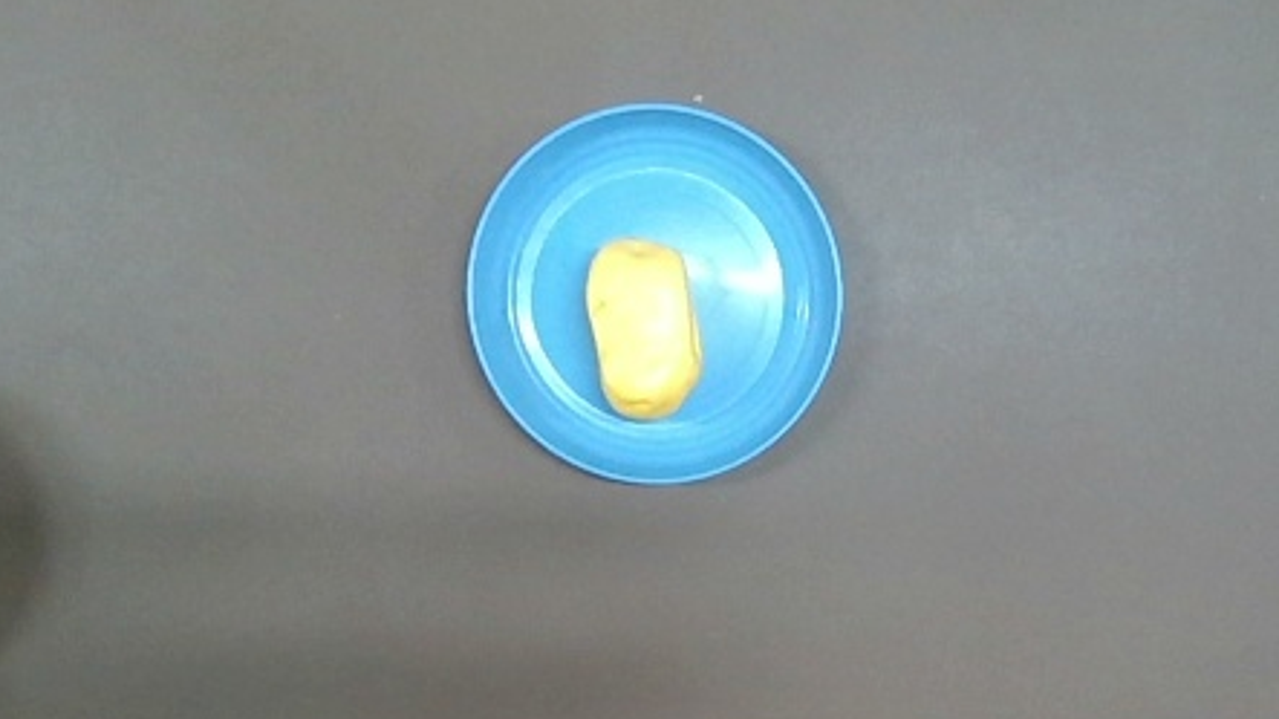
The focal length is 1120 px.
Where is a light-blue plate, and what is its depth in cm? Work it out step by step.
Location: (679, 177)
Opposite edges: (521, 160), (786, 425)
Size in the image = √((786 − 521)² + (425 − 160)²) = 375 px
Actual size ≈ 19.4 cm
Depth = focal length × actual size / size in the image = 1120 × 19.4 / 375 = 57.9 cm
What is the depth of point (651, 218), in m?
0.598
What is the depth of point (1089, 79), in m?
0.598
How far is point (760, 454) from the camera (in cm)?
62.6
